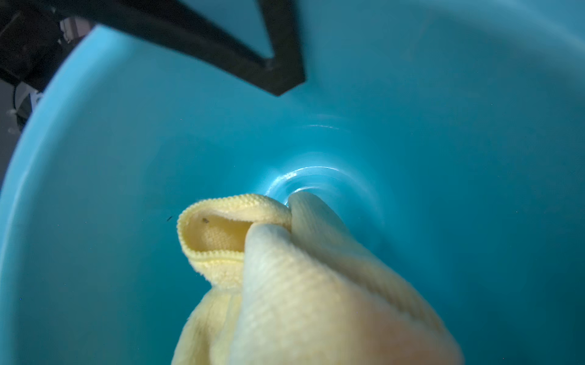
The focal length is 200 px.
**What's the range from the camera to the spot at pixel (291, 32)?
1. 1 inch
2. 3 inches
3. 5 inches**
2.

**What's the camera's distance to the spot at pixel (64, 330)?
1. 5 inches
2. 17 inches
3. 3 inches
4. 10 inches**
3.

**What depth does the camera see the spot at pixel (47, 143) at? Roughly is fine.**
3 inches.

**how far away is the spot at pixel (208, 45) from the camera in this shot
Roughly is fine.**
3 inches.

